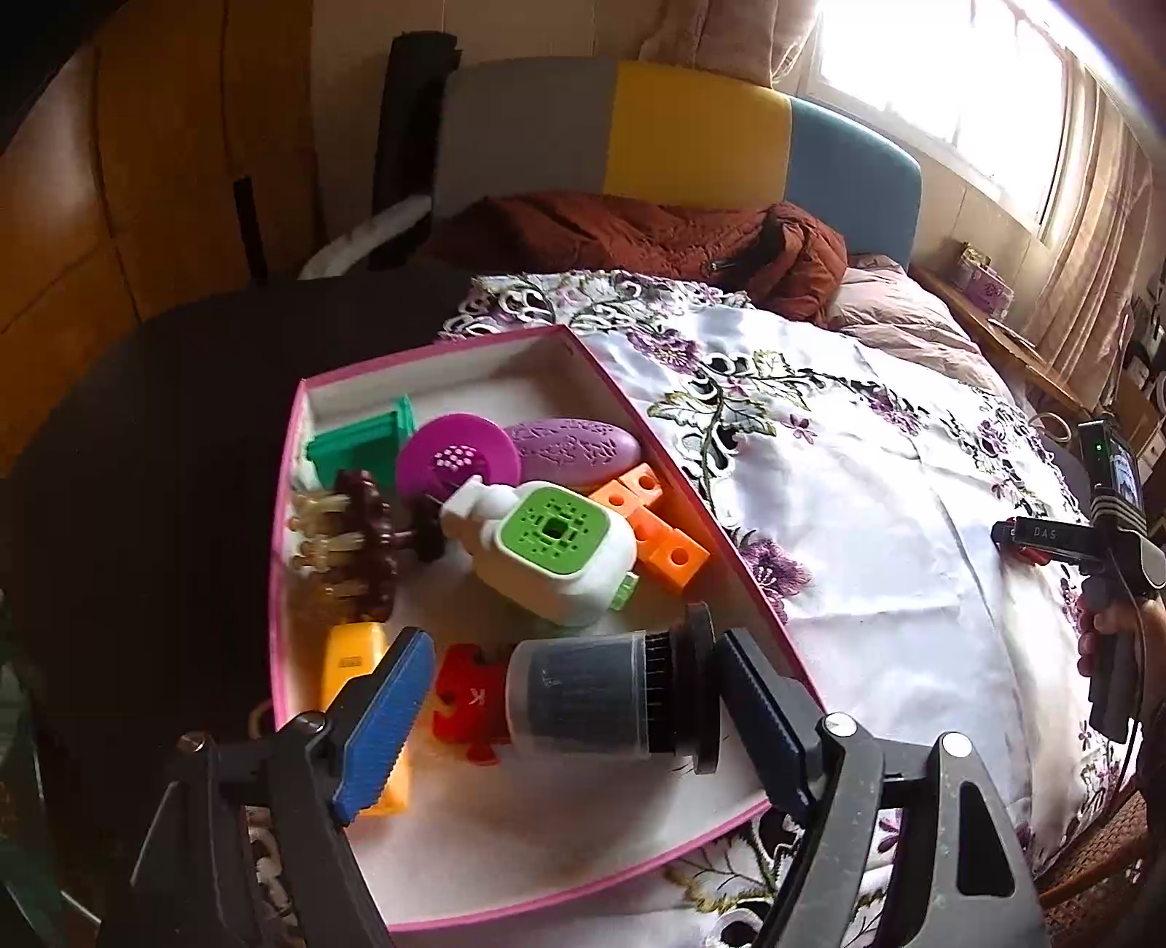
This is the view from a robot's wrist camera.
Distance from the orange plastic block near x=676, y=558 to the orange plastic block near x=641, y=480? 4.6 centimeters
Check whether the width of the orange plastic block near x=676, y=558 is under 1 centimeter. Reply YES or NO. NO
